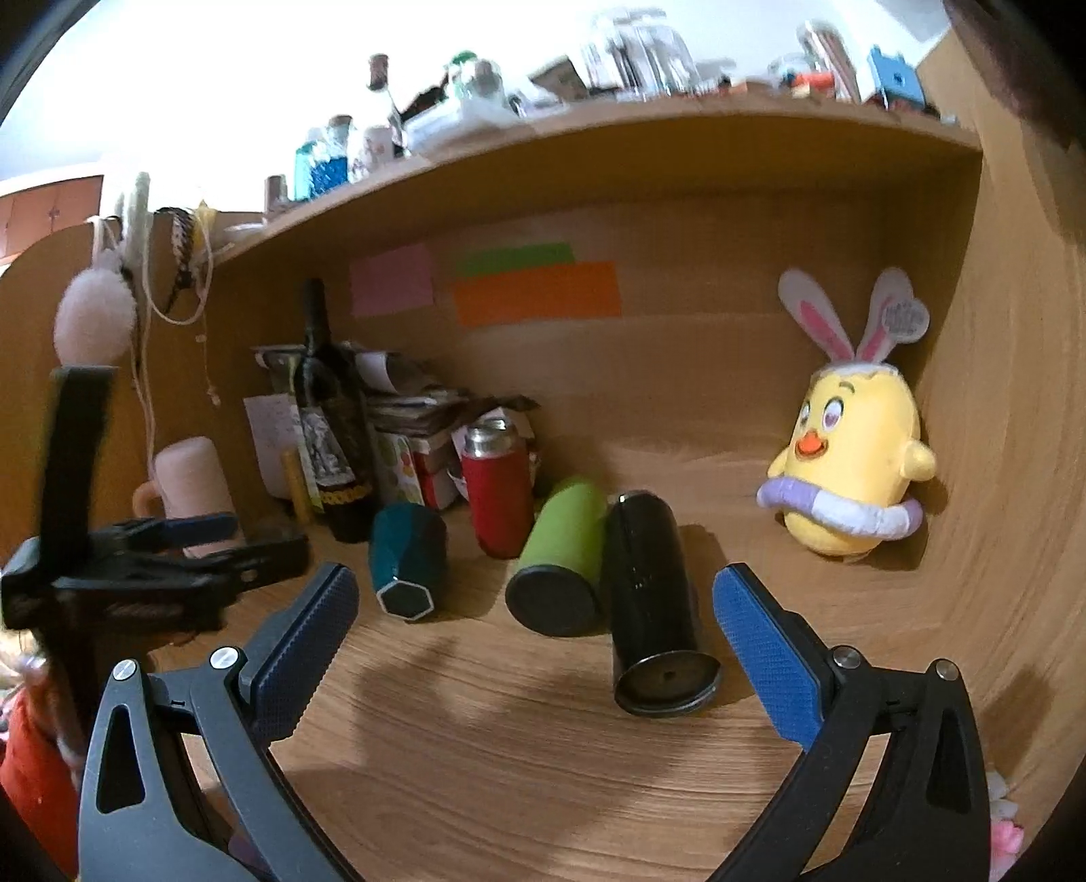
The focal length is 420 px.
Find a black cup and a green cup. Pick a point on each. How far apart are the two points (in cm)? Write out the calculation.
Black cup: at (662, 669), depth ≈ 19.9 cm
Green cup: at (552, 592), depth ≈ 27.5 cm
Gap in the image plane ≈ 6.2 cm
Depth gap = 27.5 - 19.9 = 7.6 cm
Straight-line distance = √(gap in the image plane² + depth gap²) = √(6.2² + 7.6²) = 9.8 cm
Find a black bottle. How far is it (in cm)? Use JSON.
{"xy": [326, 390], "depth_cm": 39.0}
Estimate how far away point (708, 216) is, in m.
0.36
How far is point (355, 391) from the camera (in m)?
0.42
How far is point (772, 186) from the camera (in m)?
0.30
